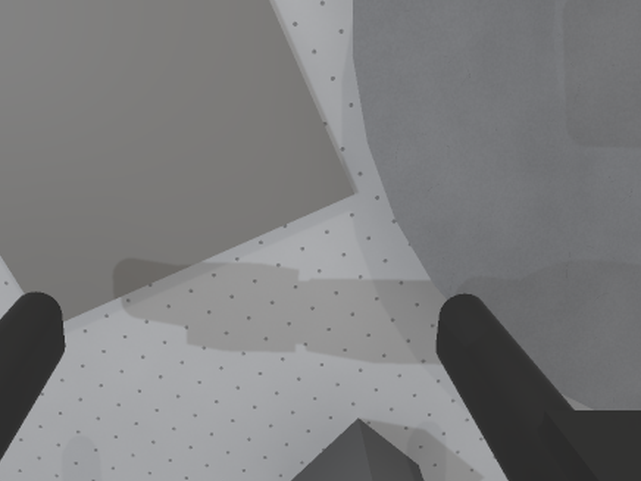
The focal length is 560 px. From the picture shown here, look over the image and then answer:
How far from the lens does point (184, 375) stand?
190 mm

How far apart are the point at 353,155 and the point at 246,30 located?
0.157ft

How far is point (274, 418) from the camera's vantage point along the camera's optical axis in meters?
0.198

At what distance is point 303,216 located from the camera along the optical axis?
0.573 ft

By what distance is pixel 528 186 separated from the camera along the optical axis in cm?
16.6

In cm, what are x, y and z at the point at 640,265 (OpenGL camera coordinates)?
(9.5, -0.7, -18.0)

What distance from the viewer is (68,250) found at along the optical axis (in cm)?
16.9

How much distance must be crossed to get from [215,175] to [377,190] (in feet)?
0.161

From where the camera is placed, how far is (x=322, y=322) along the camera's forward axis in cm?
18.7

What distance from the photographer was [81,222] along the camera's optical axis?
16.7 cm

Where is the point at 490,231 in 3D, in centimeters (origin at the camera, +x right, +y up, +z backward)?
(4.8, 0.3, -16.7)

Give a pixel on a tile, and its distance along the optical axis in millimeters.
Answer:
(109,83), 154 millimeters

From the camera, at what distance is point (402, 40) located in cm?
14.5
